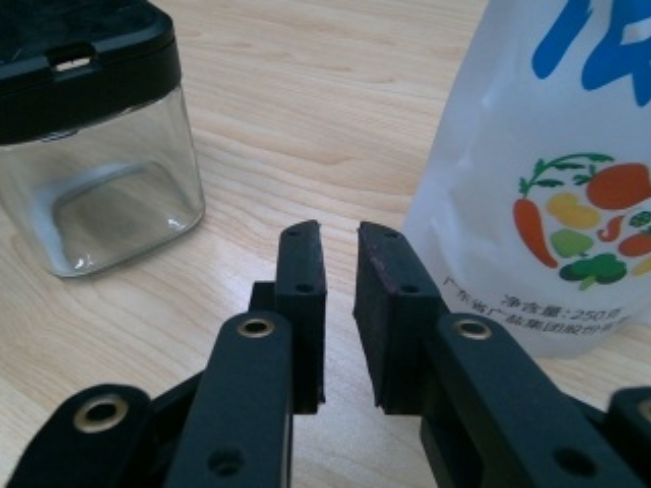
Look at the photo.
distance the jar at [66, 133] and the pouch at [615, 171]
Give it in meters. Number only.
0.149
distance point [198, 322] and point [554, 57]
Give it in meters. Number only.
0.135
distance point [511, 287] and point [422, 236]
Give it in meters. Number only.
0.033
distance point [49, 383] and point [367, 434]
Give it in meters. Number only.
0.106
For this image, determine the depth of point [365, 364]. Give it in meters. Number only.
0.153
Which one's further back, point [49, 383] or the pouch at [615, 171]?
point [49, 383]
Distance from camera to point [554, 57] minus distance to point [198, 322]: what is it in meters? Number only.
-0.065
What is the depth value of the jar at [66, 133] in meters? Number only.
0.130
